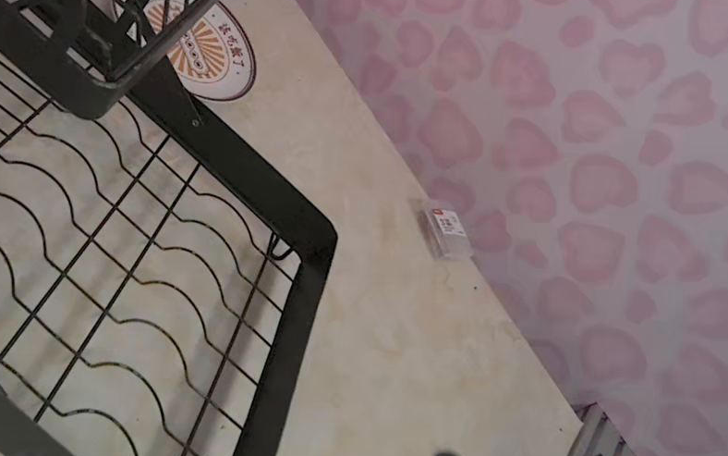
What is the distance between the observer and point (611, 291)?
84.2 centimetres

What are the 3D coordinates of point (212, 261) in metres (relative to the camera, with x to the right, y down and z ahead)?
(-0.126, 0.025, 0.500)

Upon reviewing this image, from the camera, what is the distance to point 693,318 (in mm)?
809

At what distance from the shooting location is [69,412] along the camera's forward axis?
0.361 metres

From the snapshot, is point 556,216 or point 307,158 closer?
point 307,158

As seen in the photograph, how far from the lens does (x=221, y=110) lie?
24.67 inches

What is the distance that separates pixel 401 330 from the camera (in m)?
0.666

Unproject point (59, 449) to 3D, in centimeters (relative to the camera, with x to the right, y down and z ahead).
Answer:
(-15.3, 10.3, 30.2)

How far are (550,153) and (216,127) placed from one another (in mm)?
471

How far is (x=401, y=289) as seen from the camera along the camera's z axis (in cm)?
70.1

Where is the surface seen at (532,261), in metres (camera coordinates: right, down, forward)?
(0.205, 0.033, 0.876)

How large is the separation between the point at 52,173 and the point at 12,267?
0.080m

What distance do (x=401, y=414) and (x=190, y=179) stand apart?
275 mm

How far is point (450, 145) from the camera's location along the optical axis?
884 millimetres

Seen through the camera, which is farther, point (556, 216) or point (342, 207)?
point (556, 216)

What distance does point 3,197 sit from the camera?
0.386 meters

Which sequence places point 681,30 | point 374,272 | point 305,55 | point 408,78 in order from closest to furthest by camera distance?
point 374,272 < point 681,30 < point 305,55 < point 408,78

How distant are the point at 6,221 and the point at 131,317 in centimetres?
10.7

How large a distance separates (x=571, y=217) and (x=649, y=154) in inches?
4.39

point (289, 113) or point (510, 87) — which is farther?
point (510, 87)

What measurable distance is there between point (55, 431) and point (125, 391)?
0.052 metres

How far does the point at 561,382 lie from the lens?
0.899 m

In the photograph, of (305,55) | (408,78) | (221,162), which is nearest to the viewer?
(221,162)
